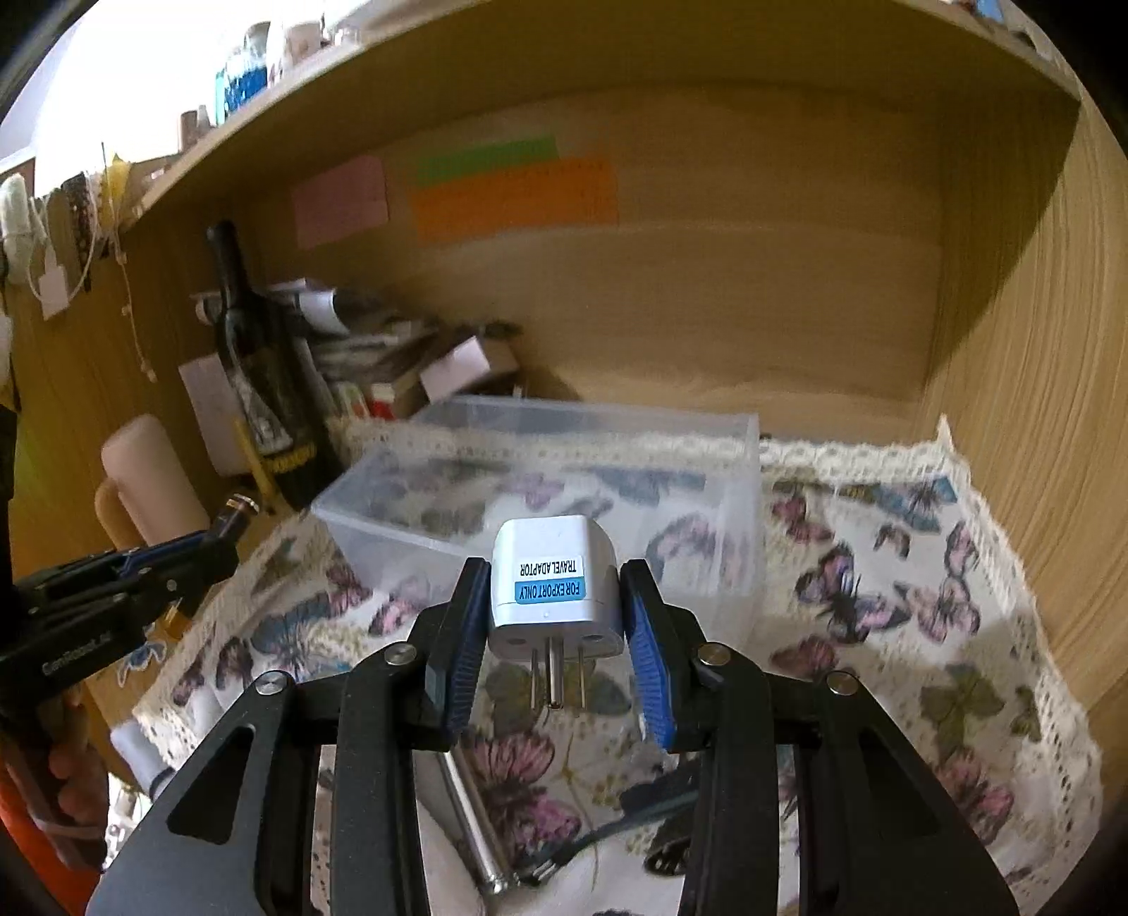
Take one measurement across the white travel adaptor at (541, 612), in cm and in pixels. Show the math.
Physical size ≈ 3.1 cm
Edge pixels: (491, 616), (620, 608)
Size in pixels = sqrt((620 - 491)^2 + (616 - 608)^2) = 129 px
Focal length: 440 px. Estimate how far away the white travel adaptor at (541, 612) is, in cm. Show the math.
Depth = focal length * physical size / size in pixels = 440 * 3.1 / 129 = 10.6 cm
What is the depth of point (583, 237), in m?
0.36
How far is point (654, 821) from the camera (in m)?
0.14
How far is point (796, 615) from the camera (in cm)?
22.2
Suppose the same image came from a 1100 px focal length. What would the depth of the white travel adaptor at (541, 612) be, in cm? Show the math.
Depth = focal length * physical size / size in pixels = 1100 * 3.1 / 129 = 26.4 cm
